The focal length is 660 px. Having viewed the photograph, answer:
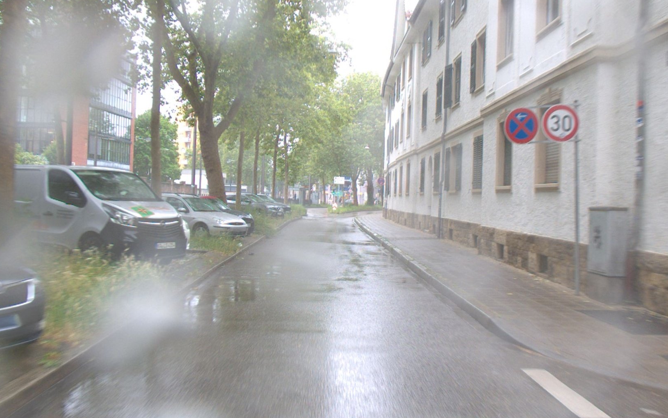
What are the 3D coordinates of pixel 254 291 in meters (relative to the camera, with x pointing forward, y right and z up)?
(10.30, -1.23, -1.21)

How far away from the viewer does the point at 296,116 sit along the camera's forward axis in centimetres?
4377

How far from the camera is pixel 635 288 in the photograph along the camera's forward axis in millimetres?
9561

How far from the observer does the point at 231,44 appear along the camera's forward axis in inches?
1123

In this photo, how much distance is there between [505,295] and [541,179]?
4.59 meters

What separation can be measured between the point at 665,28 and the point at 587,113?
206 cm

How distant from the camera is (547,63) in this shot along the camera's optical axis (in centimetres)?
1291

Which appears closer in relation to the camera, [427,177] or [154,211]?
[154,211]

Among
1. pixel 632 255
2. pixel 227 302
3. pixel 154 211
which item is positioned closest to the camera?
pixel 227 302

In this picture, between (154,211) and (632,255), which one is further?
(154,211)

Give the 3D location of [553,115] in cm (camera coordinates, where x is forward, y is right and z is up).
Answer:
(1066, 356, 144)

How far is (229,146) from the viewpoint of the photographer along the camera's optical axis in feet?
141

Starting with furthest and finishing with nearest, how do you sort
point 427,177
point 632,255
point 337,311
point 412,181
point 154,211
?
point 412,181 → point 427,177 → point 154,211 → point 632,255 → point 337,311

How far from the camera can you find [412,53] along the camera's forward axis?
36.2 meters

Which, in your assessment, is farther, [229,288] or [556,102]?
[556,102]

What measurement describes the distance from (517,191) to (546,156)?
5.67 feet

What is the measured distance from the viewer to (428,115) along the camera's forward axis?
3040 cm

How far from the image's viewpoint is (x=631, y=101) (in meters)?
10.2

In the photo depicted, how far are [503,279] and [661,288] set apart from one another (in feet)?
9.64

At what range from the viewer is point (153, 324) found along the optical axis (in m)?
8.91

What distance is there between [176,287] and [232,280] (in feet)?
4.88

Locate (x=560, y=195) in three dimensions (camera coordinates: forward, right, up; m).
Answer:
(12.34, 4.23, 0.24)

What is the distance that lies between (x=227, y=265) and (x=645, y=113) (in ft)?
27.3
